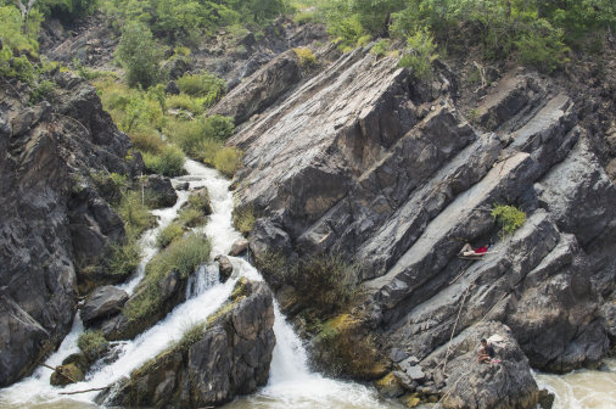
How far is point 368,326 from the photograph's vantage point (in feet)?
47.6

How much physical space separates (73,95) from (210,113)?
8.97 m

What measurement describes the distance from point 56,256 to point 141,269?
2.45 m

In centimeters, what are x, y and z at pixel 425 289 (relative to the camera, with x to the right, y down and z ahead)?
(357, 257, 1497)

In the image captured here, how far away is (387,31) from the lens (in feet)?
80.1

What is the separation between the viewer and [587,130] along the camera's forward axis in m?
19.7

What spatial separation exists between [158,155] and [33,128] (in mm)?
6618

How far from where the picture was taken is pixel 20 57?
16729 mm

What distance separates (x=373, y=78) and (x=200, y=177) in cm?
831

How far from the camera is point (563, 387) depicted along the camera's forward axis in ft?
41.8

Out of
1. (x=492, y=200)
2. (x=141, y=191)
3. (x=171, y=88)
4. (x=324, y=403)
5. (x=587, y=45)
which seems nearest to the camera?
(x=324, y=403)

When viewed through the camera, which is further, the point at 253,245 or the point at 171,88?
the point at 171,88

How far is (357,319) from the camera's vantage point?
573 inches

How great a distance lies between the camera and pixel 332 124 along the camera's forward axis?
18654mm

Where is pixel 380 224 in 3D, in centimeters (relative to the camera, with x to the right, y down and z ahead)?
(244, 67, 1658)

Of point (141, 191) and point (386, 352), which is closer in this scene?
point (386, 352)

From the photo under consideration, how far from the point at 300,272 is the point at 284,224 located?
1.83 m

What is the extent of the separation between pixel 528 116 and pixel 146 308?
15.5 metres

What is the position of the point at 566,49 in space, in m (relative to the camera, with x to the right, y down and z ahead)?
(11.13, -6.68, 21.16)

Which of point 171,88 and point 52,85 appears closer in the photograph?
point 52,85

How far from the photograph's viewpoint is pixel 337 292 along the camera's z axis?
1521cm

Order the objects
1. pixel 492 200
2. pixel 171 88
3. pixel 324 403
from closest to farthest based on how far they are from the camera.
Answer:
pixel 324 403 < pixel 492 200 < pixel 171 88

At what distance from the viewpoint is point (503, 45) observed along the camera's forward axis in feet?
71.5
